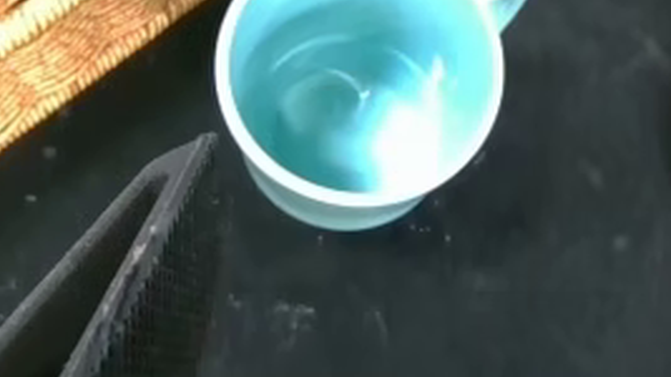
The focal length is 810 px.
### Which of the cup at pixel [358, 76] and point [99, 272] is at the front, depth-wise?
That would be point [99, 272].

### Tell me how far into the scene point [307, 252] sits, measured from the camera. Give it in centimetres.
It's about 30.8 cm away.

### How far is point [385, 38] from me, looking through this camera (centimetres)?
28.7 cm.

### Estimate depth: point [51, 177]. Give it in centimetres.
Around 31.0 cm.

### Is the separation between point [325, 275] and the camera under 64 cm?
yes

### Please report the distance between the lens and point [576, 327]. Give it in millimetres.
About 307 mm.

